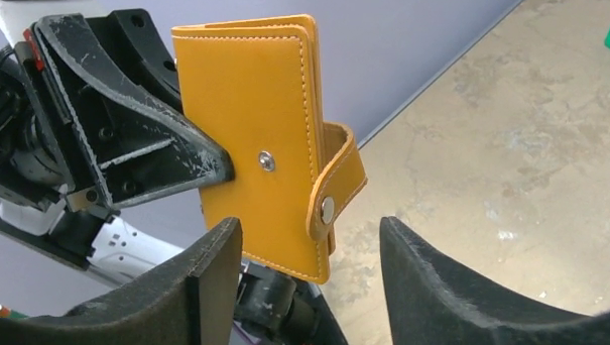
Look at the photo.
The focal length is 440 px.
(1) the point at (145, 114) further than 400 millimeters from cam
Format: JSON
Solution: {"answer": false}
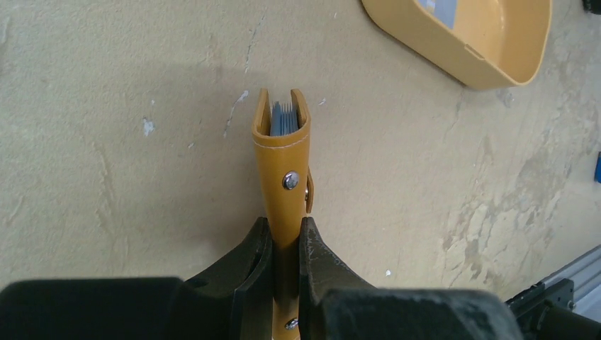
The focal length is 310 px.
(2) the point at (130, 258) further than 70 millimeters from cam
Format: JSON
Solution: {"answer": true}
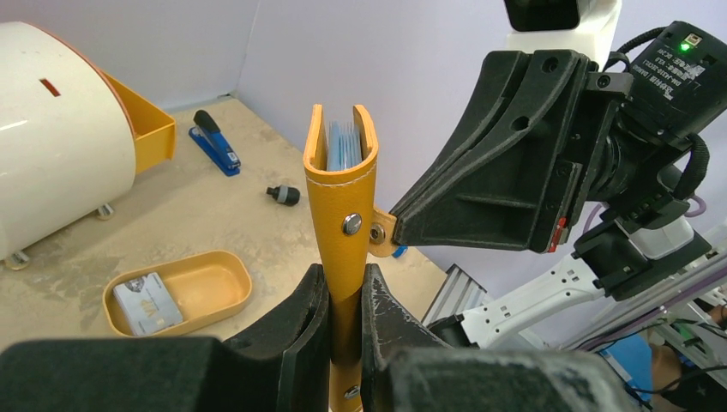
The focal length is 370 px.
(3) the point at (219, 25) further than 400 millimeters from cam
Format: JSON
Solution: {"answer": true}
